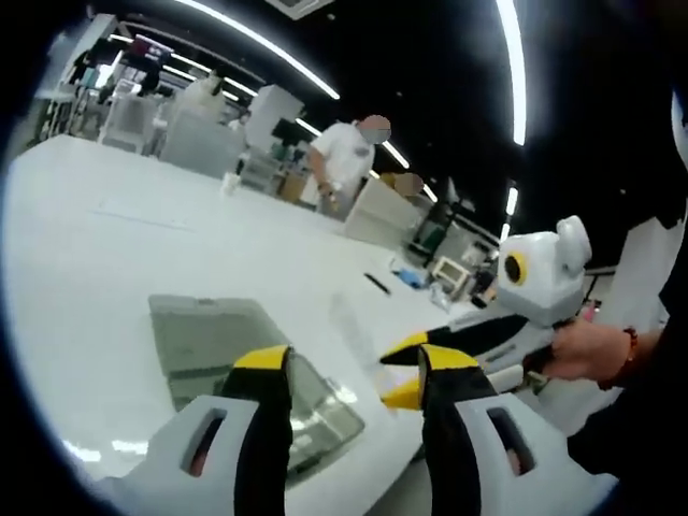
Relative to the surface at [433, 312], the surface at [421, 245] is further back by 1.17 m.
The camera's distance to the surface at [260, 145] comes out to 4.42 m.
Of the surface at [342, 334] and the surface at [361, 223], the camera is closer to the surface at [342, 334].
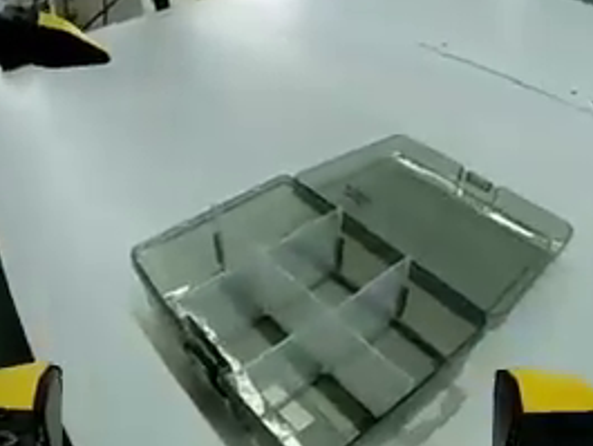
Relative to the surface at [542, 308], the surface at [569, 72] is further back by 0.28 m.
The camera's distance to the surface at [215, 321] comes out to 0.27 m.
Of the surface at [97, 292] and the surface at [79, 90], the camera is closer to the surface at [97, 292].
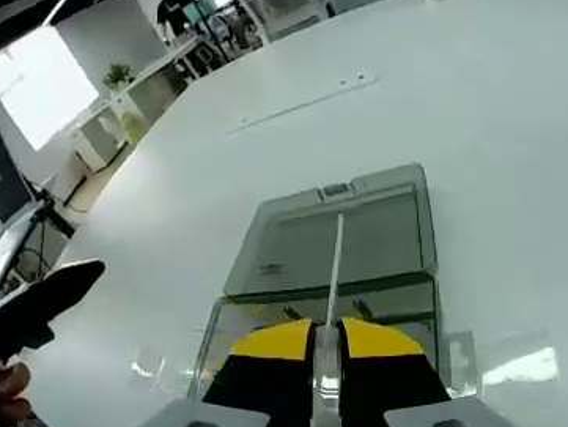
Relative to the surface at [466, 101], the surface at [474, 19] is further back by 0.14 m.
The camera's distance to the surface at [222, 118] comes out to 0.70 m.
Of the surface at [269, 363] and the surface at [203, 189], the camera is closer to the surface at [269, 363].
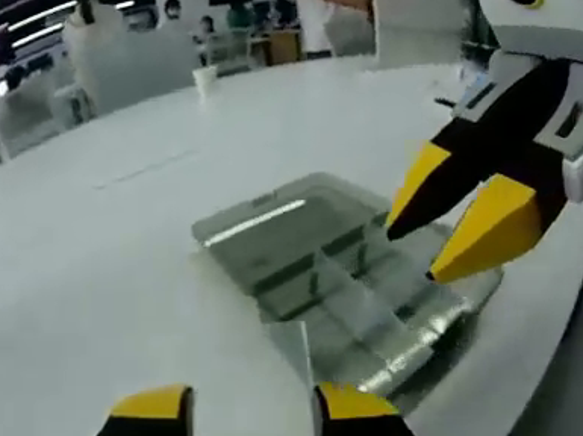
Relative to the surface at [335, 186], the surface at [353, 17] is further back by 1.01 m.
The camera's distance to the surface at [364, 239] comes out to 0.27 m.
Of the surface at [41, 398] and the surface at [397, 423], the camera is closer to the surface at [397, 423].
